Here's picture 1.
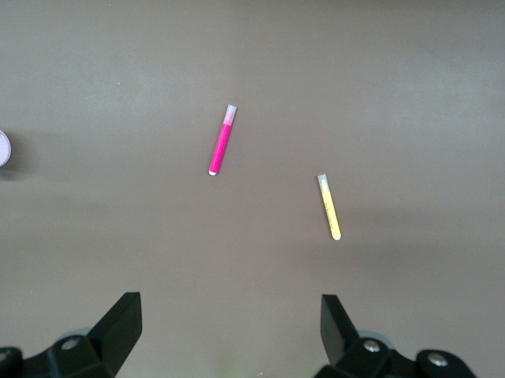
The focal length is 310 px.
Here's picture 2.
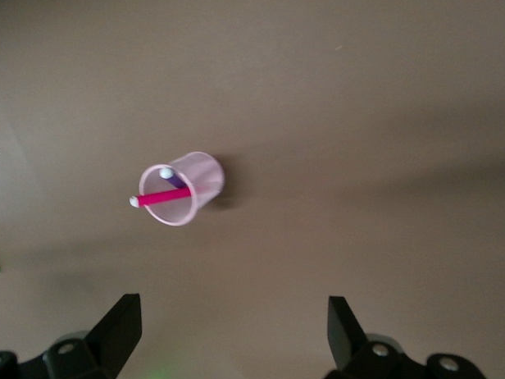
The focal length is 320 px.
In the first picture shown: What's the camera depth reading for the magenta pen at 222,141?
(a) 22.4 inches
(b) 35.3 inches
a
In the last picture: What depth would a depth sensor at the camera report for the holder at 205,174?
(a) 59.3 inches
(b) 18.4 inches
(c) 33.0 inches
b
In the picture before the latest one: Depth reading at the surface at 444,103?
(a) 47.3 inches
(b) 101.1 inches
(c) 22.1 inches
c
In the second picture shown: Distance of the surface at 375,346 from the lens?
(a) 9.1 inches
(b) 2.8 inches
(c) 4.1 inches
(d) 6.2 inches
c
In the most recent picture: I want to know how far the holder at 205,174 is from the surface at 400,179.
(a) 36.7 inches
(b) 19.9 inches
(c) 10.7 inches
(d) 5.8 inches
c
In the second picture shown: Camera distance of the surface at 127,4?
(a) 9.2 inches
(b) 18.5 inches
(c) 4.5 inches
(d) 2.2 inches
b
